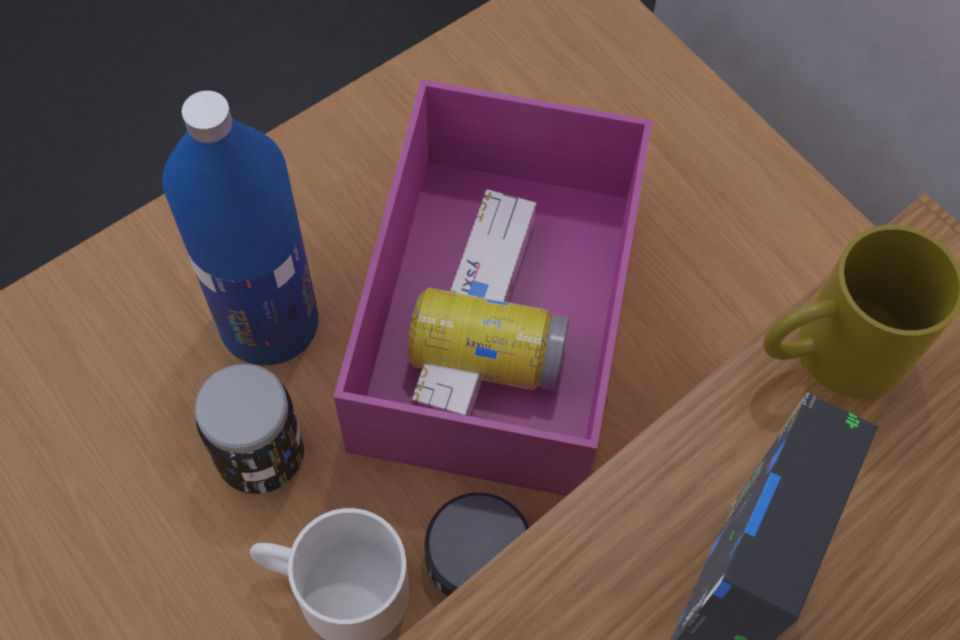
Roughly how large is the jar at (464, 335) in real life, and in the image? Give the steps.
Physical span ≈ 12.6 cm
Edge pixels: (411, 325), (563, 354)
Span in pixels = √((563 − 411)² + (354 − 325)²) = 155 px
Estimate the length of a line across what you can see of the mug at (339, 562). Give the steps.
Physical span ≈ 10.4 cm
Edge pixels: (307, 525), (394, 627)
Span in pixels = √((394 − 307)² + (627 − 525)²) = 134 px
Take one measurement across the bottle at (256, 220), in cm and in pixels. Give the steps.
Physical span ≈ 8.5 cm
Edge pixels: (186, 248), (295, 206)
Span in pixels = √((295 − 186)² + (248 − 206)²) = 117 px
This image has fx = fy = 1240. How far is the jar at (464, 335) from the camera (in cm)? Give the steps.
Distance = focal length × physical span ÷ span in pixels = 1240 × 12.6 ÷ 155 = 100.8 cm
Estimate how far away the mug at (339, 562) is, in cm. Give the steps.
Distance = focal length × physical span ÷ span in pixels = 1240 × 10.4 ÷ 134 = 96.2 cm
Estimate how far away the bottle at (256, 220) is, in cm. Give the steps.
Distance = focal length × physical span ÷ span in pixels = 1240 × 8.5 ÷ 117 = 90.1 cm
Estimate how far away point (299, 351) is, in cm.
106.8
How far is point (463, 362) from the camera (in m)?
1.01
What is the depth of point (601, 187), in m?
1.14
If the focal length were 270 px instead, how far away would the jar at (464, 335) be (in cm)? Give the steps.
Distance = focal length × physical span ÷ span in pixels = 270 × 12.6 ÷ 155 = 21.9 cm
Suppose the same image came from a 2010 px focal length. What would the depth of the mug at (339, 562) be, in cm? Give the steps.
Distance = focal length × physical span ÷ span in pixels = 2010 × 10.4 ÷ 134 = 156.0 cm
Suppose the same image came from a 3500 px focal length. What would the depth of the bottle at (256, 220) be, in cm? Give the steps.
Distance = focal length × physical span ÷ span in pixels = 3500 × 8.5 ÷ 117 = 254.3 cm
